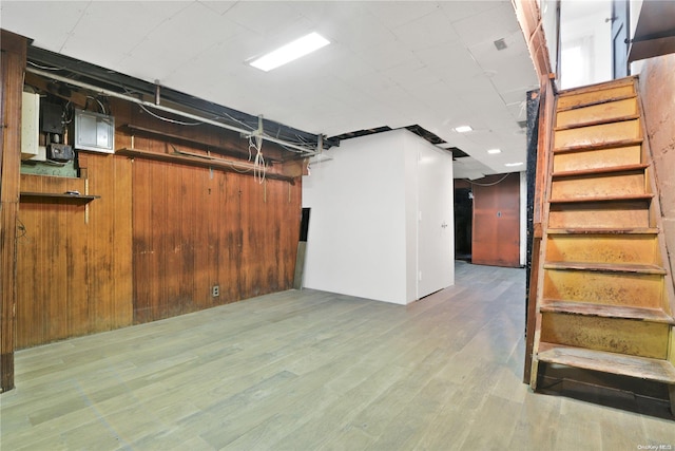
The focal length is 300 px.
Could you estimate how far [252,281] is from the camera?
15.3ft

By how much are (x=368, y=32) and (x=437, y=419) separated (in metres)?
2.44

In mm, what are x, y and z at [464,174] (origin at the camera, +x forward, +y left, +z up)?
(7773, -3269, 1302)

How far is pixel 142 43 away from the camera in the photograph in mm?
2186

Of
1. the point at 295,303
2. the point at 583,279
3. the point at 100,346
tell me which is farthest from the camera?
the point at 295,303

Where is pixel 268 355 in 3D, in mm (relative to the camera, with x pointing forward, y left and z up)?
(2566, 587, -1102)

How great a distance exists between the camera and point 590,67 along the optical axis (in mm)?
6105

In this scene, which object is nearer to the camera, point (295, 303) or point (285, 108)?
point (285, 108)

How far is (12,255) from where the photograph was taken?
80.3 inches

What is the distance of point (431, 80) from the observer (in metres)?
2.73

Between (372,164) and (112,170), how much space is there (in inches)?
127

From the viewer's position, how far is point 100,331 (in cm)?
313

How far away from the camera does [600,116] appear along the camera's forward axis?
284 cm

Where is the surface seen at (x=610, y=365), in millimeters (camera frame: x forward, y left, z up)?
(1730, -1561, -803)

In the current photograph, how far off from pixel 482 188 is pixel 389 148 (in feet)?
16.8

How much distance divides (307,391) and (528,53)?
2.93 metres

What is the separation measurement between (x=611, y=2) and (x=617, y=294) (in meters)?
6.42

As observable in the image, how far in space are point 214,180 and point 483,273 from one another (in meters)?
5.98

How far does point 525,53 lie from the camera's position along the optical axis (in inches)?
90.0

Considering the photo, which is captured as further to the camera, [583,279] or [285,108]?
[285,108]

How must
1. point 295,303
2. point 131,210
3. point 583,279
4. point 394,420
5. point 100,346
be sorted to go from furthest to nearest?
point 295,303 > point 131,210 > point 100,346 > point 583,279 > point 394,420

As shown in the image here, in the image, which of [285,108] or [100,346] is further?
[285,108]

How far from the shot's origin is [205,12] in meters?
1.86
